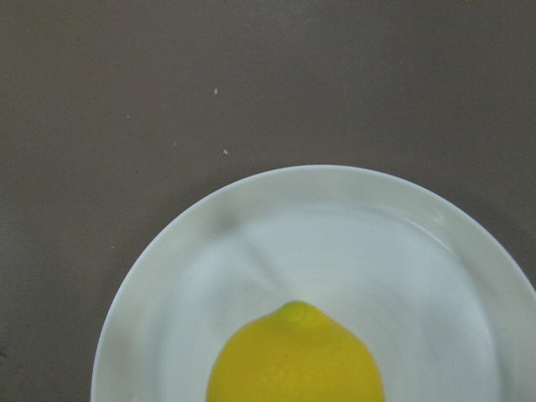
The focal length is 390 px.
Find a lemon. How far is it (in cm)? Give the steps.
Position in the image: (293, 359)
Opposite edges: (221, 351), (368, 351)
Apparent size = 368 - 221 = 147 px
Real size ≈ 6.1 cm
Depth = focal length × real size / apparent size = 390 × 6.1 / 147 = 16.2 cm
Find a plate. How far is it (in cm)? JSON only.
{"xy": [419, 251], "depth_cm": 16.5}
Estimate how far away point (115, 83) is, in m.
0.191
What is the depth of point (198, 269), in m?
0.169
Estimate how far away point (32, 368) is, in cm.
17.9
